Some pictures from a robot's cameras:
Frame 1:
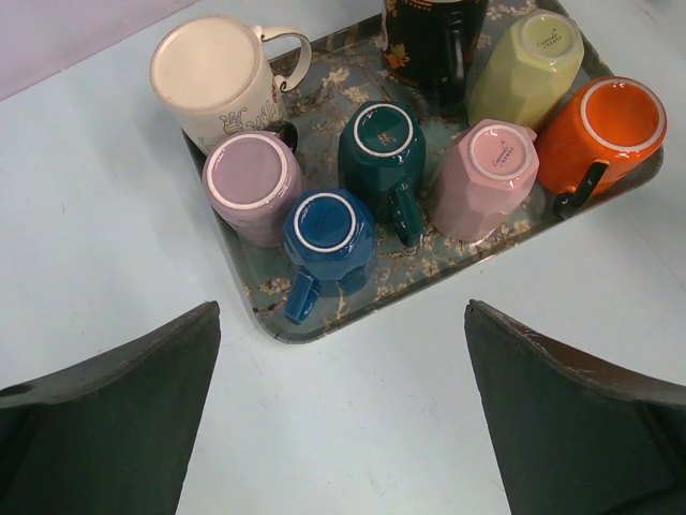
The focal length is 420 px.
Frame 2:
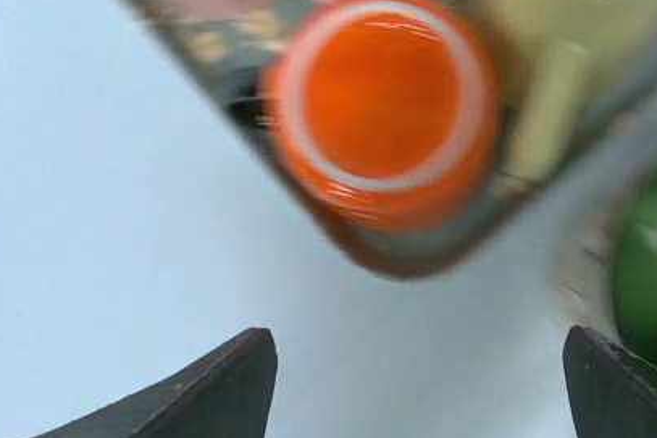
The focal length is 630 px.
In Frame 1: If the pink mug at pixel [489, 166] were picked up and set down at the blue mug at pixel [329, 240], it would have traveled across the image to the left.
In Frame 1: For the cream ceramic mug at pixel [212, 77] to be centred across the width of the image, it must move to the right.
